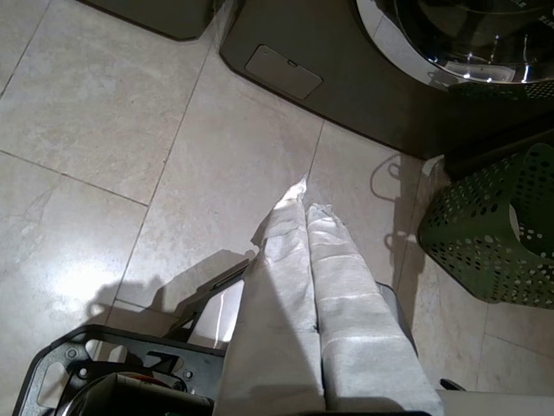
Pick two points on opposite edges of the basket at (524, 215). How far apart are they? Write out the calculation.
Actual size ≈ 39.8 cm
Endpoints: (514, 302), (533, 146)
Apparent size = √((533 − 514)² + (302 − 146)²) = 157 px
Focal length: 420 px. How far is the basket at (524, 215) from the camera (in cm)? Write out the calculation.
Depth = focal length × actual size / apparent size = 420 × 39.8 / 157 = 106.5 cm
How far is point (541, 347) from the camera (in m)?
1.312
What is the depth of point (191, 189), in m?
0.950
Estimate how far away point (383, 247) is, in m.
1.130
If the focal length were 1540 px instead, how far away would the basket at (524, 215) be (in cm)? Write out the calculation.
Depth = focal length × actual size / apparent size = 1540 × 39.8 / 157 = 390.4 cm
